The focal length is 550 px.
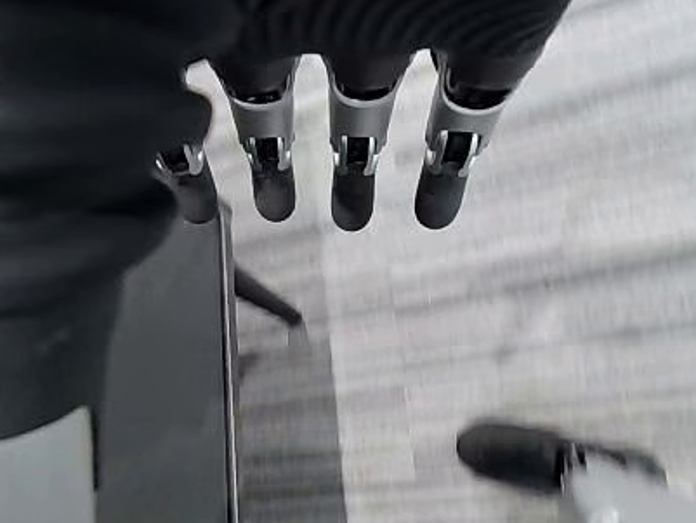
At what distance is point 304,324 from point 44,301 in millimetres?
608

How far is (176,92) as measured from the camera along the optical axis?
0.216 ft

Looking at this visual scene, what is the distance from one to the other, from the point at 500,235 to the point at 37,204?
59.5 cm

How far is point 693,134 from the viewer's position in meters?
0.589

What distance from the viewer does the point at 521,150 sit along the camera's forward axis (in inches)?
25.32

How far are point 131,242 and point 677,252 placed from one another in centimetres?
59.5

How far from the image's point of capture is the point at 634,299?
21.81 inches

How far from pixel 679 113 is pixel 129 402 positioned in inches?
23.06

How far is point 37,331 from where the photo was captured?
0.061 metres

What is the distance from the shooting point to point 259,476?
2.031 feet

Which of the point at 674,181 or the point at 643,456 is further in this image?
the point at 674,181

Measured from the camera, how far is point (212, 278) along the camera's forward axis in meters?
0.442

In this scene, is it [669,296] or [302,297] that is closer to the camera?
[669,296]

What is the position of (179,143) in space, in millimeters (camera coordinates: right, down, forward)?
(-22, -15, 72)

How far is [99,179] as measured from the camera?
6.2 centimetres

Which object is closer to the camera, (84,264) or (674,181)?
(84,264)

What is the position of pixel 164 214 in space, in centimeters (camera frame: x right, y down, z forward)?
(-2.5, -0.6, 7.4)
